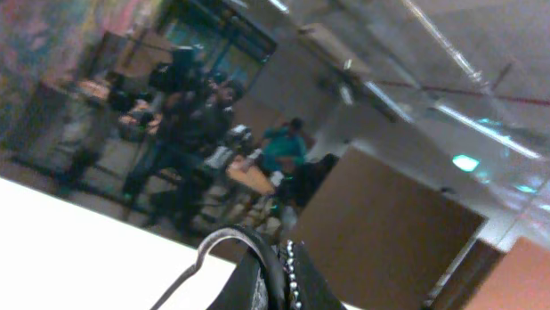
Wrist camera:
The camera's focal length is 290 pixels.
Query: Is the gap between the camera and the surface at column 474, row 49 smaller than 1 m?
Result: no
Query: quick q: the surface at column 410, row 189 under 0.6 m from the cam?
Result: no
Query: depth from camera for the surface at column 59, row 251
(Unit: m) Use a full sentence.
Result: The surface at column 59, row 251 has a depth from the camera of 0.425 m.
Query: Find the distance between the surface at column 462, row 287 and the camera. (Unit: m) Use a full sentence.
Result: From the look of it, the surface at column 462, row 287 is 0.818 m from the camera.
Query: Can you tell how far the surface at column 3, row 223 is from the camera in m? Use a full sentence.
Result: Along the camera's viewing axis, the surface at column 3, row 223 is 0.392 m out.
